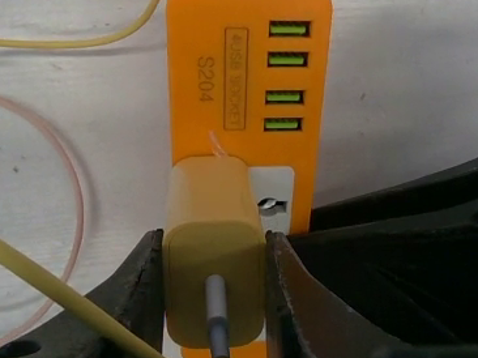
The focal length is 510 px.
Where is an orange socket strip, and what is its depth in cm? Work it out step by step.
Pixel: (247, 20)
Opposite edges: (170, 88), (322, 99)
Size in pixels = √((322 - 170)² + (99 - 88)²) = 152 px
Physical size ≈ 4.7 cm
Distance = focal length · physical size / size in pixels = 510 · 4.7 / 152 = 15.8 cm
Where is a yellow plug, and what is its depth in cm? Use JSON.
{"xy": [212, 229], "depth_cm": 12.8}
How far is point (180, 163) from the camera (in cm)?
16.1
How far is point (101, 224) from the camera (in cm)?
23.3
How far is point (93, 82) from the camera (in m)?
0.226
